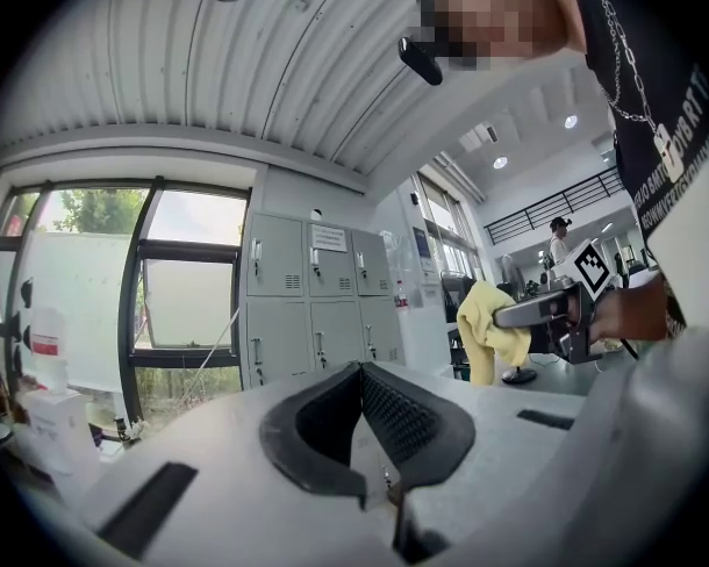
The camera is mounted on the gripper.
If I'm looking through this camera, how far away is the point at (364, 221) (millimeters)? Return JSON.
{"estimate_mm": 1885}
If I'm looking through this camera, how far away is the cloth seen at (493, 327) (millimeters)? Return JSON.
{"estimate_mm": 199}
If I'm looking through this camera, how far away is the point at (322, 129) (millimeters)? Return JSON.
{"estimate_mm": 1296}
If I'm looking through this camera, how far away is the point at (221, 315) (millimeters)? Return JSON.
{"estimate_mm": 1255}
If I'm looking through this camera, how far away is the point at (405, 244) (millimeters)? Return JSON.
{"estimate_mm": 1587}
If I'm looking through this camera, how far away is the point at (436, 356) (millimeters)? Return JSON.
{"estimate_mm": 1217}
